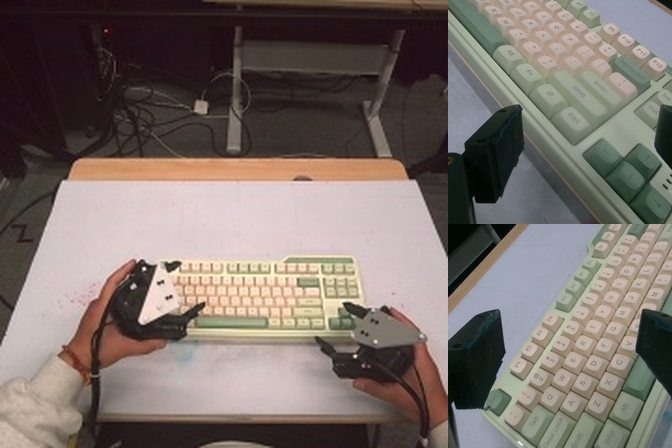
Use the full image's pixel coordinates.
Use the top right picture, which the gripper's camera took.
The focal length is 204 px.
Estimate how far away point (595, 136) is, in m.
0.134
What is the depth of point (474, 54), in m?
0.153
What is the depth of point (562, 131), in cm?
12.9
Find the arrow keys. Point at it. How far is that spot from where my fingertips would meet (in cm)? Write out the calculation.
Where the fingertips would meet: at (589, 123), depth ~ 11.2 cm
Arrow keys: at (630, 170), depth ~ 11.7 cm
Forward = object depth - fingertip depth = 11.7 - 11.2 = 0.5 cm
Right of the fingertips ~ 2.4 cm
Down from the fingertips ~ 2.7 cm
Straight-line distance = sqrt(forward**2 + right**2 + down**2) = sqrt(0.5**2 + 2.4**2 + 2.7**2) = 3.6 cm
